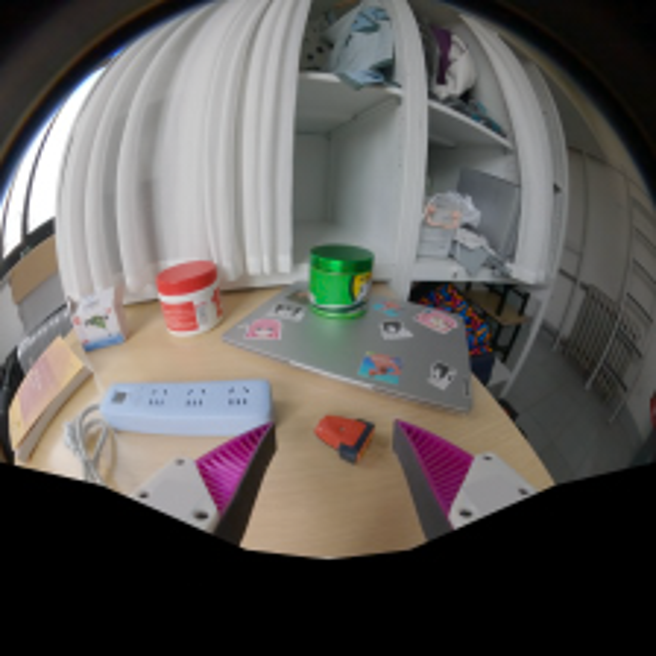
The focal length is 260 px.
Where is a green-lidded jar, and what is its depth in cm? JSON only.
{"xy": [341, 273], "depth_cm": 32.4}
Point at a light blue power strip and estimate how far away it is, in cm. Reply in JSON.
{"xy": [221, 408], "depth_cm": 19.4}
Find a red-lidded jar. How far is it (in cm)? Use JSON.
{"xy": [188, 291], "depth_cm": 30.2}
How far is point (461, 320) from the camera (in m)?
0.369
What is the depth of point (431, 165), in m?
0.822
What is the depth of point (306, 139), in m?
0.840
